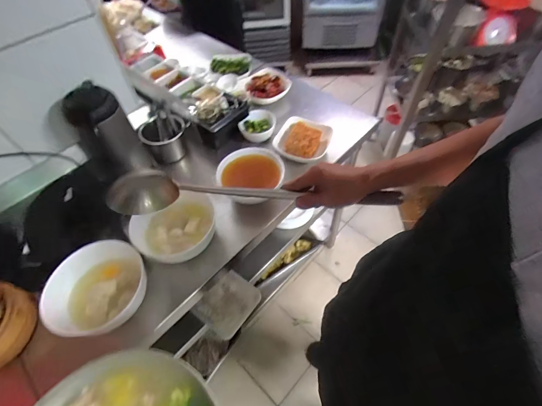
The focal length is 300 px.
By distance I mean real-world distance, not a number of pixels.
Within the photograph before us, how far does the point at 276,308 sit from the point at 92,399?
1.086 meters

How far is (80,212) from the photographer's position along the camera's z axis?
738mm

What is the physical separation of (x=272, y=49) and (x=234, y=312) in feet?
6.905

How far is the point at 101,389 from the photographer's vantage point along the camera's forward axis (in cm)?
41.1

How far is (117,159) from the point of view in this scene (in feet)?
2.494

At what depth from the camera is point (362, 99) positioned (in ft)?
7.420

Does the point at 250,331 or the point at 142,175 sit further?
the point at 250,331

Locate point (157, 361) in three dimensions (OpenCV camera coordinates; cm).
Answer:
(-16.2, 22.7, 42.1)

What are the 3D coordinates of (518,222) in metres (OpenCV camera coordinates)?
(0.163, 0.013, 0.194)

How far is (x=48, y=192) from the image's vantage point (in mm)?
708

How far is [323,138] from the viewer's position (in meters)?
0.846

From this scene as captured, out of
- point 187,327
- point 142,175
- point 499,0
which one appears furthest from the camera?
point 499,0

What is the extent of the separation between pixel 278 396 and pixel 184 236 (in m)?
0.940

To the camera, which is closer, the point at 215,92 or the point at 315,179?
the point at 315,179

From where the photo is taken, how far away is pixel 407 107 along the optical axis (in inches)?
56.87

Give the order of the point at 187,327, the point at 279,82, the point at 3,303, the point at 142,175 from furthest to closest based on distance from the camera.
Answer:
the point at 279,82 > the point at 187,327 > the point at 3,303 > the point at 142,175

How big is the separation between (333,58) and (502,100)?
138.2cm

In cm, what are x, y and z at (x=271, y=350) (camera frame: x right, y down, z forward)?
(0.1, 66.5, 133.1)

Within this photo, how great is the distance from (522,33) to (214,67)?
1.236 m

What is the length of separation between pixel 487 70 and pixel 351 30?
1.232 metres

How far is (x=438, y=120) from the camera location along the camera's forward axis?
1498 millimetres

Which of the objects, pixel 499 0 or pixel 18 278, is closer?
pixel 18 278

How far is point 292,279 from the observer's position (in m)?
1.469
